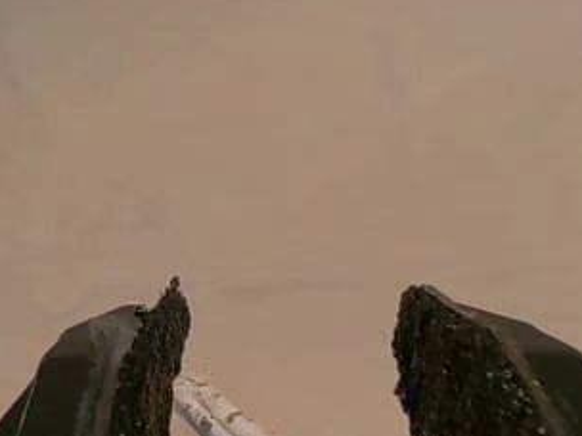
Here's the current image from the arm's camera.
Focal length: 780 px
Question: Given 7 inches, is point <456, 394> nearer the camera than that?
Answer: yes

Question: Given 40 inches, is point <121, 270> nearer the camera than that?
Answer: yes

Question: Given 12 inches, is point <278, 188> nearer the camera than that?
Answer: no

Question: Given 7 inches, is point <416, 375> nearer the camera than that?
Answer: yes

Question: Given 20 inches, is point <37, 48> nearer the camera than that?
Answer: no

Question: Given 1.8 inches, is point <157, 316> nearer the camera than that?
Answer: no

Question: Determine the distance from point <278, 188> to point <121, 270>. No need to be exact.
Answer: approx. 6 inches

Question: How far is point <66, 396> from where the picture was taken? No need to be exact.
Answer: approx. 3 inches

